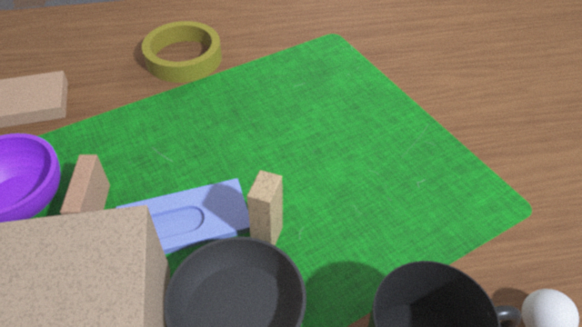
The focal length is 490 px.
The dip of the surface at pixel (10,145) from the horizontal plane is 82°.
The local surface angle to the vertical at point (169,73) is 0°.
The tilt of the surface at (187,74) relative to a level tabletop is 90°.
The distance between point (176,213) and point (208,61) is 21.3 cm.
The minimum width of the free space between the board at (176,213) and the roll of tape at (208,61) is 17.2 cm.
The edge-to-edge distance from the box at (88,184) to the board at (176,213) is 1.4 cm.
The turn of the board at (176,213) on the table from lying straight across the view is 18°.
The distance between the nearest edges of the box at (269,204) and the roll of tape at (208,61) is 22.6 cm.
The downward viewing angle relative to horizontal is 49°.
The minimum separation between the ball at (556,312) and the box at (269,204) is 21.0 cm.
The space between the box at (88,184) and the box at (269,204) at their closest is 14.3 cm.
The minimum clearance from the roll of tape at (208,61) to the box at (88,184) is 16.5 cm.
